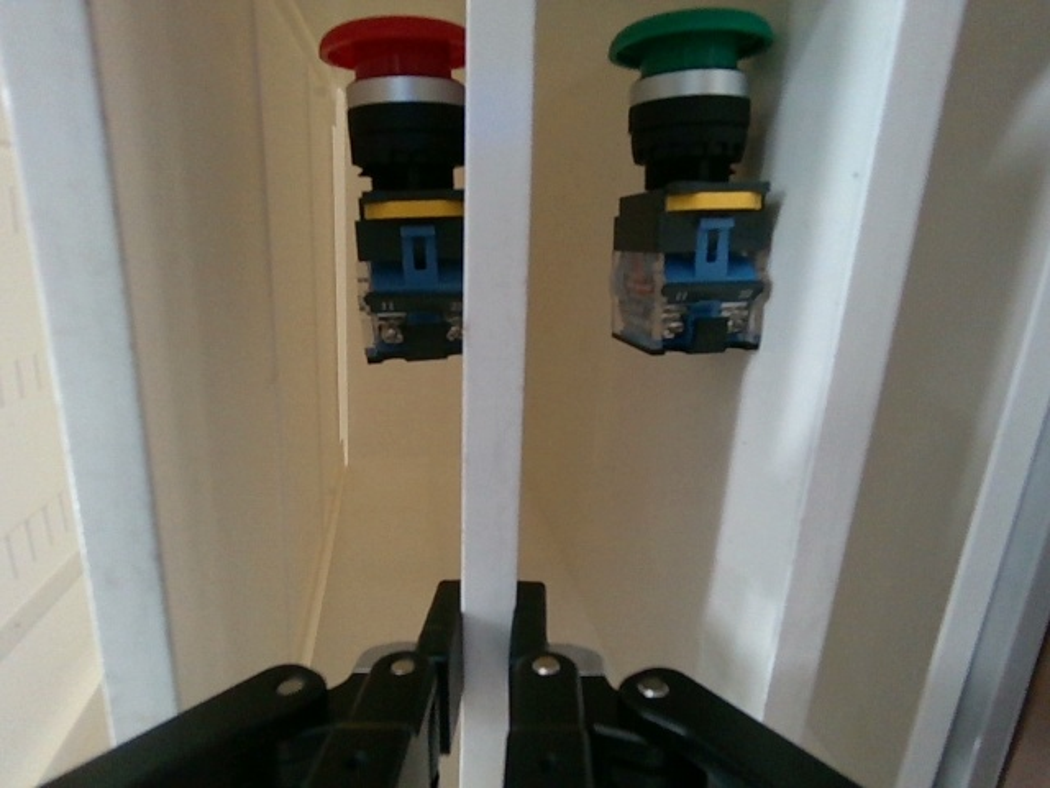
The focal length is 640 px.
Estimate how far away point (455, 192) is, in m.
0.15
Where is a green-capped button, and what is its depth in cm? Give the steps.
Position in the image: (691, 40)
Opposite edges: (610, 48), (772, 33)
Size in the image = √((772 − 610)² + (48 − 33)²) = 163 px
Real size ≈ 3.7 cm
Distance = focal length × real size / size in the image = 640 × 3.7 / 163 = 14.5 cm
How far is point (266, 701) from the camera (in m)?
0.11
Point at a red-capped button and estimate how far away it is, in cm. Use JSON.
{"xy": [378, 45], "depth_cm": 13.9}
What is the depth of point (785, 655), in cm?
13.9
